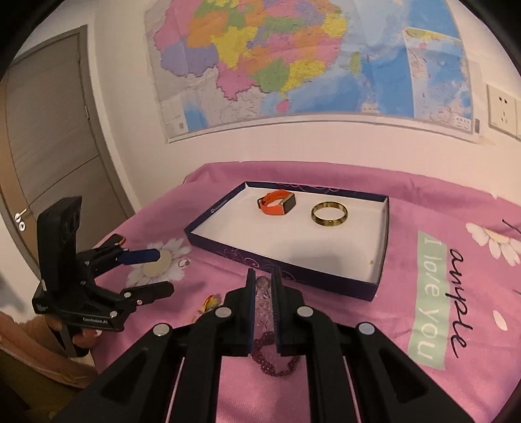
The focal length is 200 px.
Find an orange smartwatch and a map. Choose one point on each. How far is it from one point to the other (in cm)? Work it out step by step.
Orange smartwatch: pixel (281, 209), depth ≈ 33.9 cm
Map: pixel (227, 61), depth ≈ 36.6 cm
Difference in the image plane ≈ 39.9 cm
Depth difference = 36.6 − 33.9 = 2.7 cm
Distance = √(difference in the image plane² + depth difference²) = √(39.9² + 2.7²) = 40.0 cm
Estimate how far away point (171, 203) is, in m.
0.510
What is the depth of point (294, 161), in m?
0.447
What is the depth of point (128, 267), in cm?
31.1
